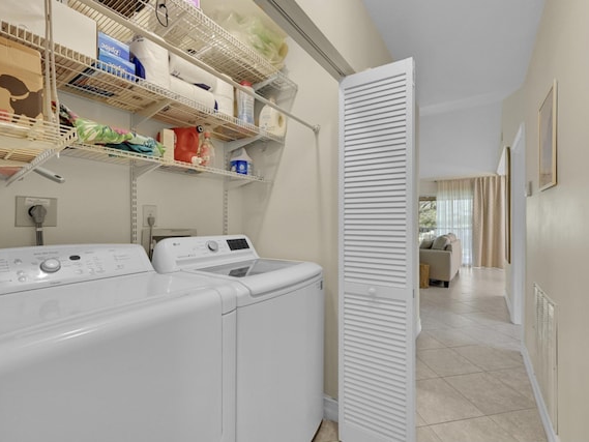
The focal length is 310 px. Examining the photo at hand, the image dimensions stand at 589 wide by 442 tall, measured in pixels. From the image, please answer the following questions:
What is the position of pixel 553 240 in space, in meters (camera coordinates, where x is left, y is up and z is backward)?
(-1.41, -0.11, -1.62)

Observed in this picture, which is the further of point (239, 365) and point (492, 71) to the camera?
point (492, 71)

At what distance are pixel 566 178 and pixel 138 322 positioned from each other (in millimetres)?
1849

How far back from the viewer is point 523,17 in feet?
6.84

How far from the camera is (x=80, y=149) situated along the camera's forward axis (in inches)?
46.4

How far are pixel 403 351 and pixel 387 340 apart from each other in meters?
0.08

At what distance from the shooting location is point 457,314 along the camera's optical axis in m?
3.79

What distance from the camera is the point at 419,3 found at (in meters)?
1.94

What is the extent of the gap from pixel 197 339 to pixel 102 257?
1.91 feet

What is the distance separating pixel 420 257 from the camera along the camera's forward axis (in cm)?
562

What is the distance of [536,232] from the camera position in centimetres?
209

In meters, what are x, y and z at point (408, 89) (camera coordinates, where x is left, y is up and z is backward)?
(-0.54, 0.62, -1.43)

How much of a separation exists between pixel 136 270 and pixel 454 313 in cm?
382

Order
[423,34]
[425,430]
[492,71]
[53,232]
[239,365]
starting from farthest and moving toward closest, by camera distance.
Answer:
[492,71] → [423,34] → [425,430] → [53,232] → [239,365]

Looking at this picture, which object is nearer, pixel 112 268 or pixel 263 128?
pixel 112 268

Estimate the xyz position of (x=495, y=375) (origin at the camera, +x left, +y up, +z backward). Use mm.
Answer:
(-1541, -1182, -2306)

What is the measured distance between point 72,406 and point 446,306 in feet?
14.3

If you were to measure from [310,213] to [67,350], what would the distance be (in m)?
1.43

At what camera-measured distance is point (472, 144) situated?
5665mm

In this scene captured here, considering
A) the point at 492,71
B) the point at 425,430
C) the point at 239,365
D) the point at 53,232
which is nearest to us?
the point at 239,365

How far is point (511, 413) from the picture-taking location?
185 cm

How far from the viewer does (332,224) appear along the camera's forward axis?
185 cm
